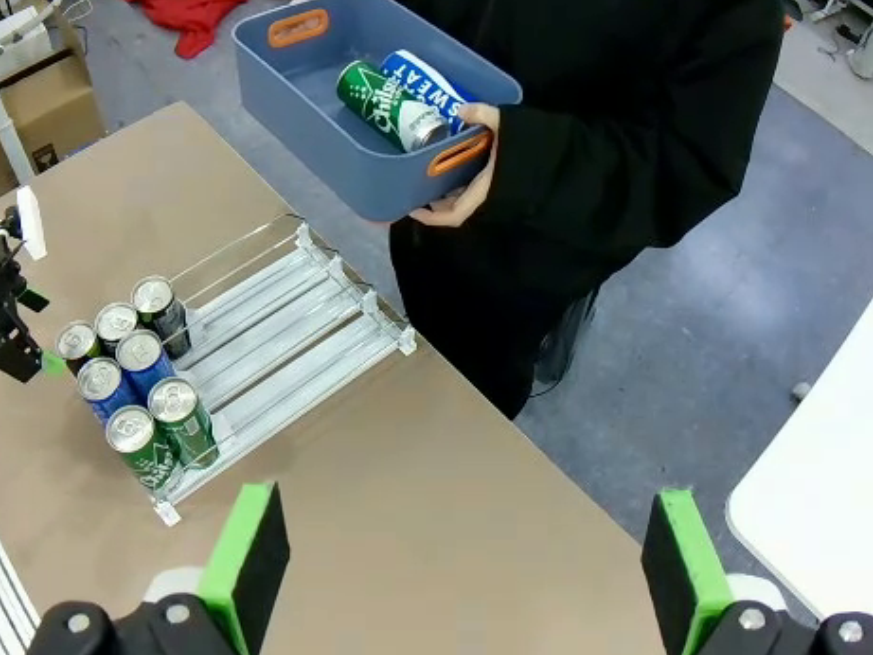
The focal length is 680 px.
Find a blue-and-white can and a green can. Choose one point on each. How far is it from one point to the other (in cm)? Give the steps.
Blue-and-white can: pixel (408, 69), depth ~ 67.8 cm
Green can: pixel (408, 122), depth ~ 65.7 cm
Offset in the image plane ~ 6.5 cm
Depth offset = 67.8 - 65.7 = 2.1 cm
Straight-line distance = sqrt(offset in the image plane**2 + depth offset**2) = sqrt(6.5**2 + 2.1**2) = 6.8 cm
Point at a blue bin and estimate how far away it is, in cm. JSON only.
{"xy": [294, 50], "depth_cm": 72.9}
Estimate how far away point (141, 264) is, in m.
0.909
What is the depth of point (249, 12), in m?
2.780
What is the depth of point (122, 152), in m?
1.033
